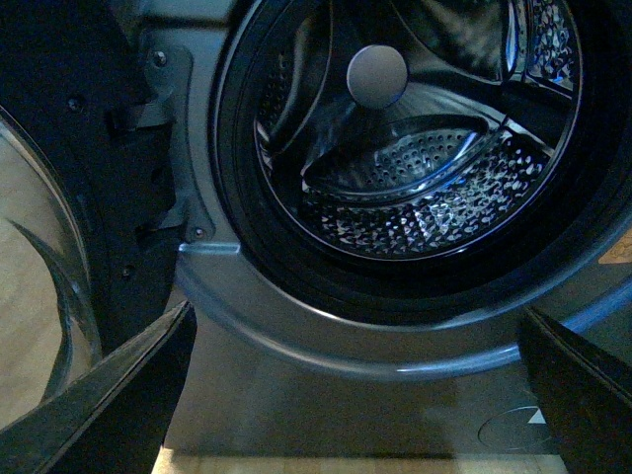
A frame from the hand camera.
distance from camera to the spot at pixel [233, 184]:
34.0 cm
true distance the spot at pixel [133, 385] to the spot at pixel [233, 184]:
28.2 cm
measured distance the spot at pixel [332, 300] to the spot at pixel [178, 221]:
18.2 cm
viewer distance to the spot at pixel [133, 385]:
7.1 cm
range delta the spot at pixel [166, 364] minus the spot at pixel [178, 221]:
-25.3 cm
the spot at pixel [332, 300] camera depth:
42.7 cm
